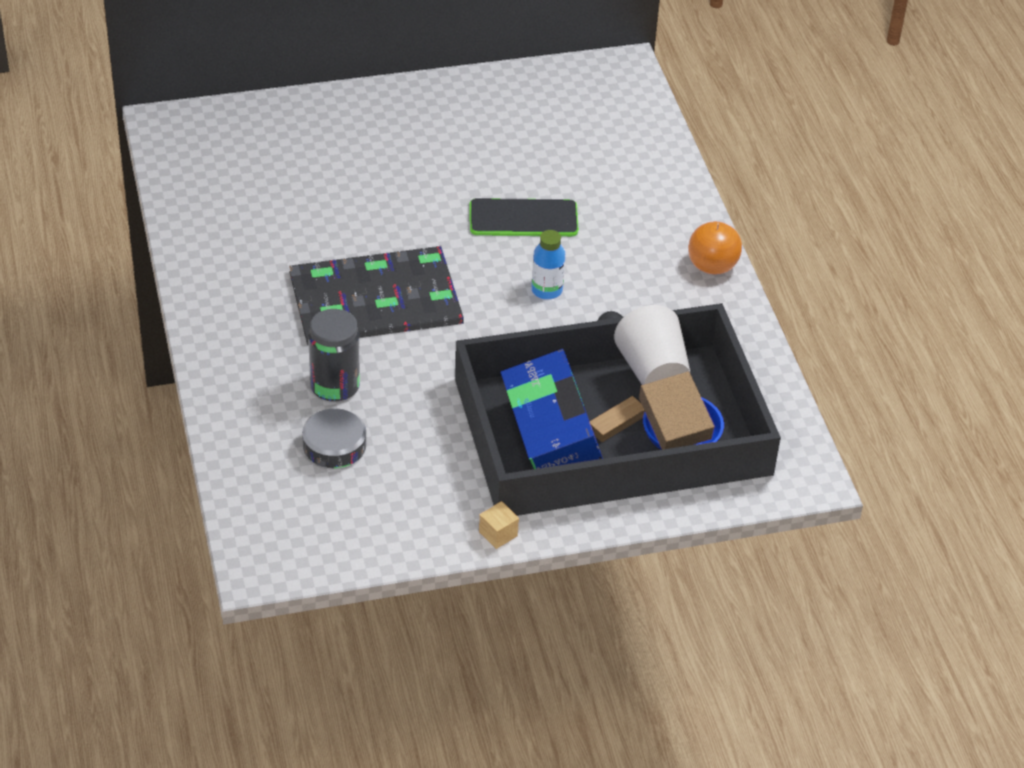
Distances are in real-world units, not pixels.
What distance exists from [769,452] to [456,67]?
96.1 cm

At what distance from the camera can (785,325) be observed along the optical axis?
413.0cm

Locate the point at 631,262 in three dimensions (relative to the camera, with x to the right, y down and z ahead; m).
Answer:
(0.175, -0.177, 3.310)

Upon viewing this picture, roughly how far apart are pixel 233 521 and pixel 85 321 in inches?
48.64

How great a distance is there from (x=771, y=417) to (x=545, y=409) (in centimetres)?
29.9

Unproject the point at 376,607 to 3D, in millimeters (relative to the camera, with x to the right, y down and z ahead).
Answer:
(-218, 359, 3640)

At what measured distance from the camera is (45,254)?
418.5 cm

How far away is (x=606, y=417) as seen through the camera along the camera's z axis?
3.06 meters

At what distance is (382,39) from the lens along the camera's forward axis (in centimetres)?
354.1

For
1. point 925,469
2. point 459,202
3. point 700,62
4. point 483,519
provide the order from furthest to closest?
point 700,62 > point 925,469 > point 459,202 > point 483,519

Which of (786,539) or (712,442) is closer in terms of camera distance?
(712,442)

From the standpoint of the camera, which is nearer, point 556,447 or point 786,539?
point 556,447

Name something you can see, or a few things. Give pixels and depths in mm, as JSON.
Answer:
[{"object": "bottle", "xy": [548, 266], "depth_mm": 3202}]

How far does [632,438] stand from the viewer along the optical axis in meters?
3.06

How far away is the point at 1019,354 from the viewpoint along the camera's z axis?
4101mm

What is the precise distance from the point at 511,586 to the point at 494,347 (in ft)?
2.30

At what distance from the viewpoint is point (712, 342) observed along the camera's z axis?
10.457 feet

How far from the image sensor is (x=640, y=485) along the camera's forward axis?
297.7 centimetres
